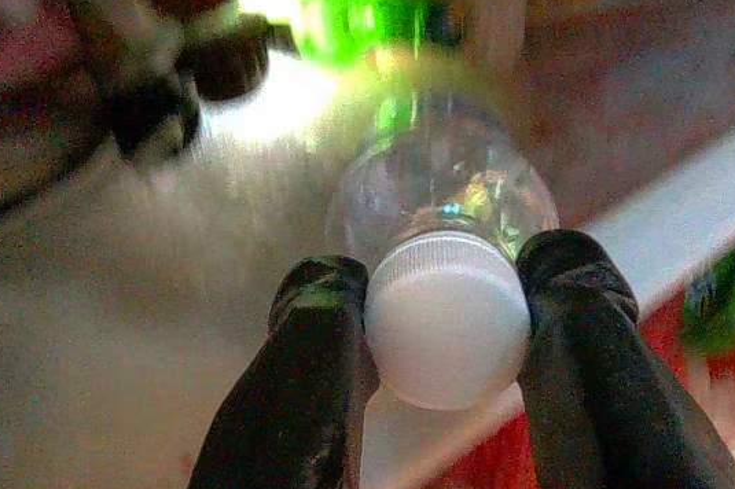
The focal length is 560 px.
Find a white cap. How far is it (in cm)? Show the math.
Pixel: (445, 309)
Endpoints: (418, 236), (474, 403)
Apparent span = √((474 − 418)² + (403 − 236)²) = 176 px
Real span ≈ 2.9 cm
Depth = focal length × real span / apparent span = 560 × 2.9 / 176 = 9.2 cm
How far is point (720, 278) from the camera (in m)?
0.284
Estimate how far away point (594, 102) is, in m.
0.257
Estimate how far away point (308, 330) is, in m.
0.074
